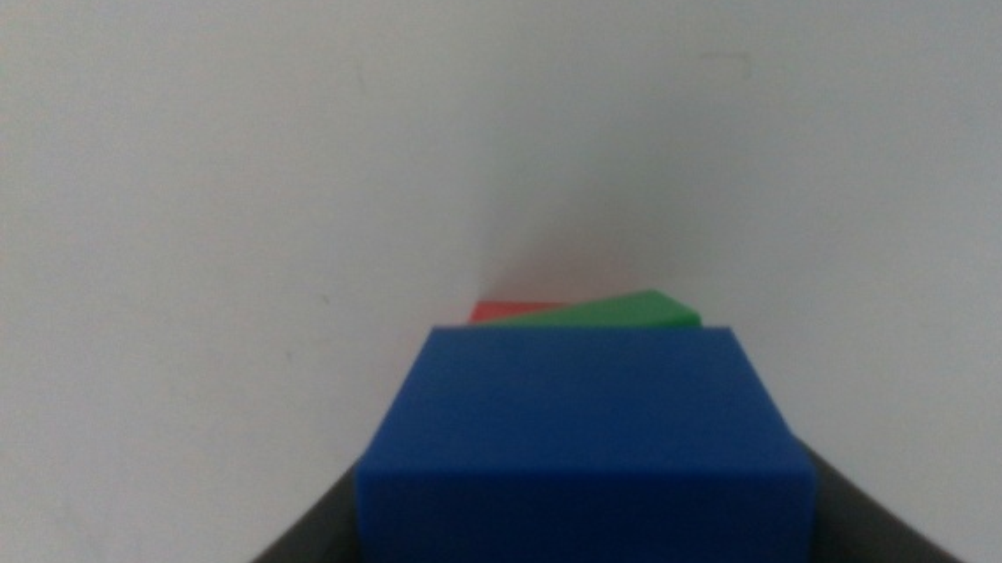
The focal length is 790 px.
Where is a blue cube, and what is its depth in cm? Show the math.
Position in the image: (584, 470)
Opposite edges: (355, 474), (813, 474)
Size in pixels = 813 − 355 = 458 px
Physical size ≈ 5.7 cm
Distance from the camera = focal length × physical size / size in pixels = 790 × 5.7 / 458 = 9.8 cm
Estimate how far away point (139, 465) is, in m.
0.244
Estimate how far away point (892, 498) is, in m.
0.256
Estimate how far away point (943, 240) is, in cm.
25.0
